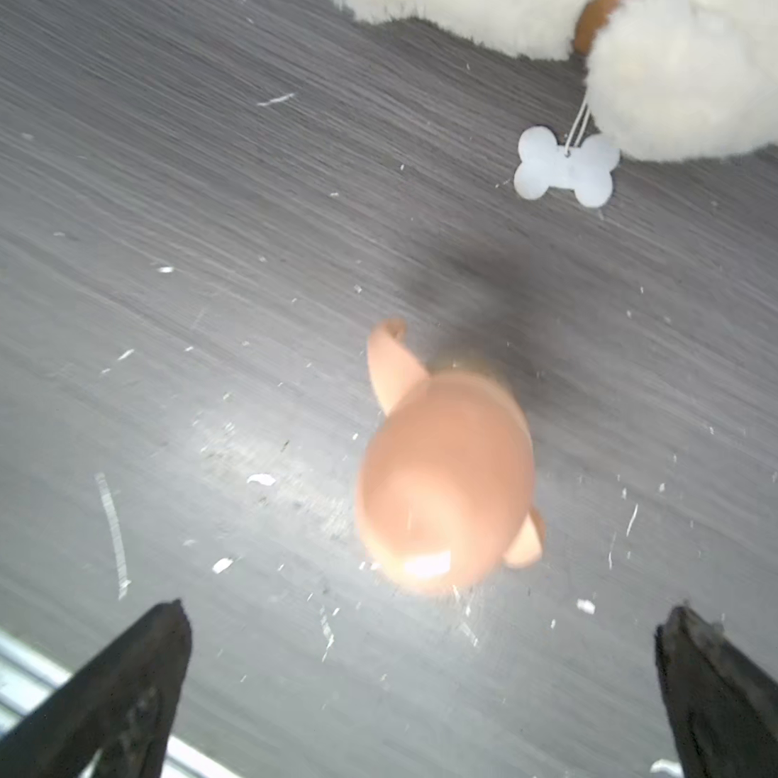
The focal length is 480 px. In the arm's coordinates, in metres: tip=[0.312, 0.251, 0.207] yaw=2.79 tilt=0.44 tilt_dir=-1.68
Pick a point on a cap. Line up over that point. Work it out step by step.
Cap: pixel (445, 487)
Where the gripper would land: (457, 536)
Error right in the image ≈ -0.004 m
Error up in the image ≈ 0.012 m
Image right, in the arm's axes = (cos(yaw), sin(yaw)) = (cos(2.79), sin(2.79)) = (-0.939, 0.344)
Image up, in the arm's axes = (-sin(yaw), cos(yaw)) = (-0.344, -0.939)
Move = error right × image right + error up × image up = -0.004 × (-0.939, 0.344) + 0.012 × (-0.344, -0.939) = (0.000, -0.013) m
Goal = tip + move = (0.312, 0.251) + (0.000, -0.013) = (0.312, 0.238) m
Length of the move = √(0.000² + (-0.013)²) = 0.013 m
Lined up before the move (within 0.02 m)? 0.013 < 0.02, so yes
